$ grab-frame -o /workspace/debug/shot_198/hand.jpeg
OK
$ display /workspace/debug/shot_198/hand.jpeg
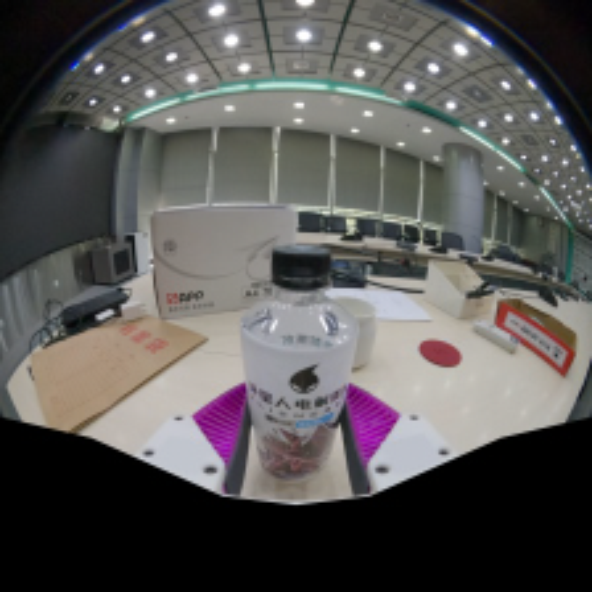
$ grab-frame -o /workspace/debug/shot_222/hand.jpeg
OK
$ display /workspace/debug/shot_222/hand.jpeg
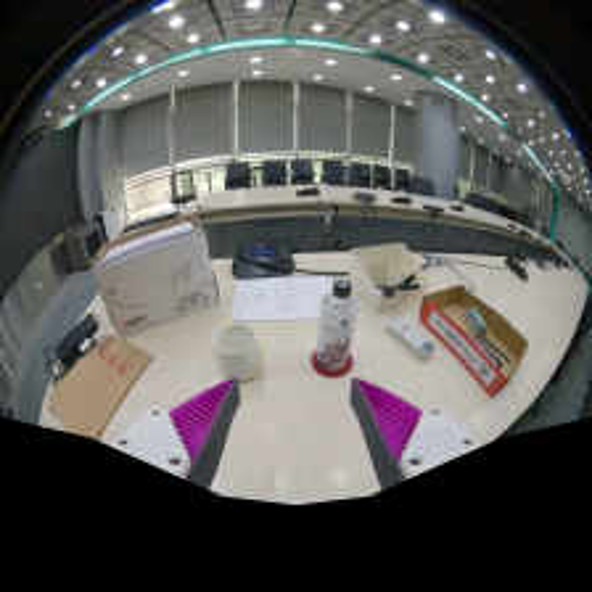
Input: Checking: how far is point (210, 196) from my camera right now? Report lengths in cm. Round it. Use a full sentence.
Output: Seen from the camera, point (210, 196) lies at a depth of 215 cm.
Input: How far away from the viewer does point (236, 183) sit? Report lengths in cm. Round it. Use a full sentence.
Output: The range from the camera to point (236, 183) is 405 cm.
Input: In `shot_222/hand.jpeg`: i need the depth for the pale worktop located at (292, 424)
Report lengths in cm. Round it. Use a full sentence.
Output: The depth of the pale worktop located at (292, 424) is 36 cm.
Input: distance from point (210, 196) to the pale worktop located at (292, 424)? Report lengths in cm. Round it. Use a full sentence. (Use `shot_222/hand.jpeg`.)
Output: The real-world distance between point (210, 196) and the pale worktop located at (292, 424) is approximately 237 cm.
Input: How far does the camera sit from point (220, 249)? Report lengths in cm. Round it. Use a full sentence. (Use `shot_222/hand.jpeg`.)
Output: The range from the camera to point (220, 249) is 196 cm.
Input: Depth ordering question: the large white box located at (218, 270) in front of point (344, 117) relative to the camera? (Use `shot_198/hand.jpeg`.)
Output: yes
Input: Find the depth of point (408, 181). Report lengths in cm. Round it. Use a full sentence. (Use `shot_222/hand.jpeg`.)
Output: Point (408, 181) has a depth from the camera of 530 cm.
